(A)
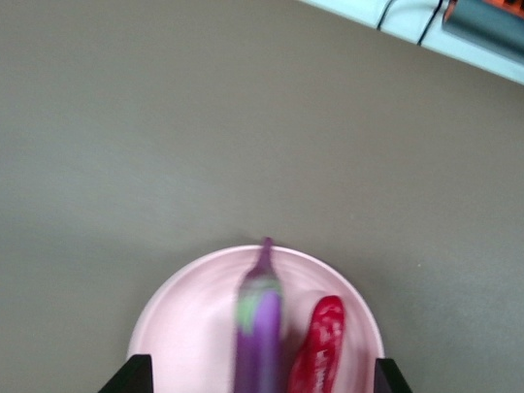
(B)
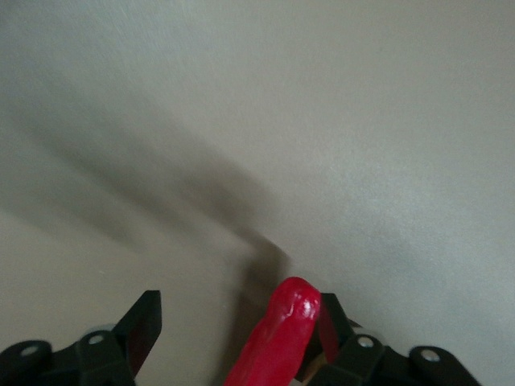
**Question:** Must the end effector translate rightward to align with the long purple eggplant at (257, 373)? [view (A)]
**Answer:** nope

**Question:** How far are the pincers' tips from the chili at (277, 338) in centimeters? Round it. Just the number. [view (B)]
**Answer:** 3

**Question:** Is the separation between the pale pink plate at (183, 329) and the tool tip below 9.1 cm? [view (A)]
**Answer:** nope

